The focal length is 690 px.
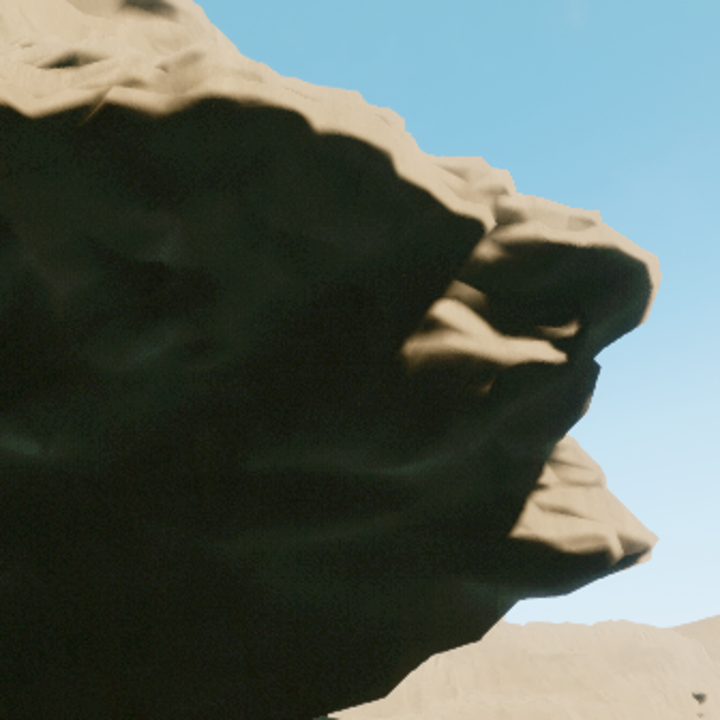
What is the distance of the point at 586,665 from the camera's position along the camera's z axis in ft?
105

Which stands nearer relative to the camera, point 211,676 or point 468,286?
point 468,286

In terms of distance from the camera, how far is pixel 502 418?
10.6m

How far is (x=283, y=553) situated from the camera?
1082cm

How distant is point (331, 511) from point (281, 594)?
80.7 inches

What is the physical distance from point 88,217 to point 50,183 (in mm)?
544

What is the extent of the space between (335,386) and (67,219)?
3.95m

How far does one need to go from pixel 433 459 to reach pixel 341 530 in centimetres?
181

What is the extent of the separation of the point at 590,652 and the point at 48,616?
241ft

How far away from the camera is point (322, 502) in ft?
33.4

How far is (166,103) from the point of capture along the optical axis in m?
7.31

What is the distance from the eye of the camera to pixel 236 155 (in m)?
7.82

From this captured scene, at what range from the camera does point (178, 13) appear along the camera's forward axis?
28.9 m

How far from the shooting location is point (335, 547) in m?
11.0

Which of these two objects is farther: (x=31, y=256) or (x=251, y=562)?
(x=251, y=562)

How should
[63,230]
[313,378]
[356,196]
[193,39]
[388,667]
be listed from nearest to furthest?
1. [63,230]
2. [356,196]
3. [313,378]
4. [388,667]
5. [193,39]

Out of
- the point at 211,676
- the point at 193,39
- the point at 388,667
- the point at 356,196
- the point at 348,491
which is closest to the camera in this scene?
the point at 356,196

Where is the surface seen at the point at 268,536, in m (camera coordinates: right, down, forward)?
(-1.36, 2.62, 10.51)

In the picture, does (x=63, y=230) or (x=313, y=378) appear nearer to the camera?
(x=63, y=230)

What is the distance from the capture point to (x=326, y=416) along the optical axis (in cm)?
961

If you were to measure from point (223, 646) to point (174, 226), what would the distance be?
270 inches

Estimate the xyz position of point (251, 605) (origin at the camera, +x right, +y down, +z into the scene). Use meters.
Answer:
(-1.70, 3.83, 11.11)

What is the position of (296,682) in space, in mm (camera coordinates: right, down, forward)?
(-1054, 5374, 11898)
